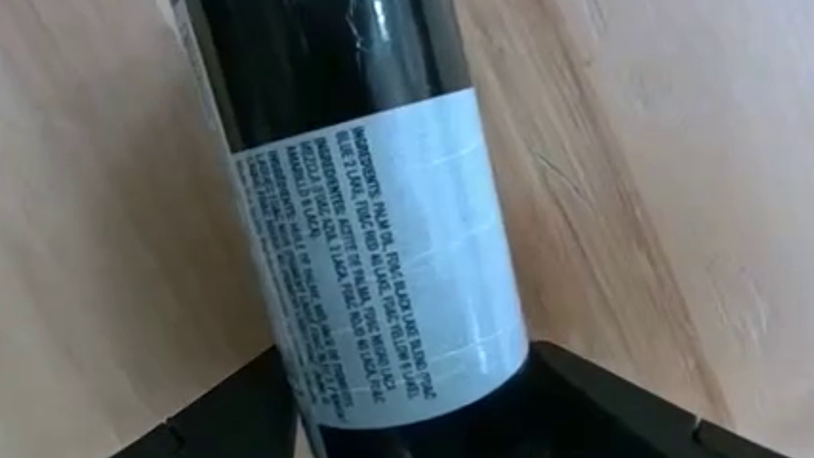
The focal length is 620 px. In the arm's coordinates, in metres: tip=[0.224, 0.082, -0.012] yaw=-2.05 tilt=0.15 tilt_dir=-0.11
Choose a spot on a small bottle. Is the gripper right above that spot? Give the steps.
Small bottle: pixel (321, 37)
Going straight down, the gripper lands at: (428, 375)
Gap right in the image ≈ -0.015 m
Gap up in the image ≈ 0.052 m
Image right, in the arm's axes = (cos(yaw), sin(yaw)) = (cos(-2.05), sin(-2.05)) = (-0.461, -0.887)
Image up, in the arm's axes = (-sin(yaw), cos(yaw)) = (0.887, -0.461)
Move = gap right × image right + gap up × image up = -0.015 × (-0.461, -0.887) + 0.052 × (0.887, -0.461) = (0.053, -0.011) m
Goal = tip + move = (0.224, 0.082) + (0.053, -0.011) = (0.277, 0.071) m
Length of the move = √(0.053² + (-0.011)²) = 0.054 m
Lined up (within 0.02 m)? 0.054 ≥ 0.02, so no
